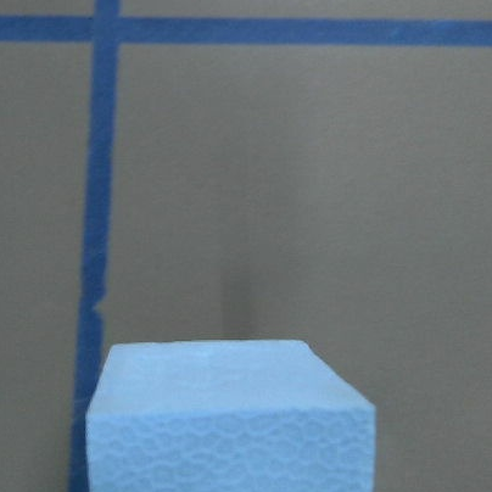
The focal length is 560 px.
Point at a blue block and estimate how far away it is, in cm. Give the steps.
Position in the image: (208, 418)
Edge pixels: (87, 418), (374, 418)
Apparent size = 374 - 87 = 287 px
Physical size ≈ 5.7 cm
Distance = focal length × physical size / apparent size = 560 × 5.7 / 287 = 11.1 cm
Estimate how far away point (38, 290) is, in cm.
20.5
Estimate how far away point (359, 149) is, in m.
0.208
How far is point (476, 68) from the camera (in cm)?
20.9
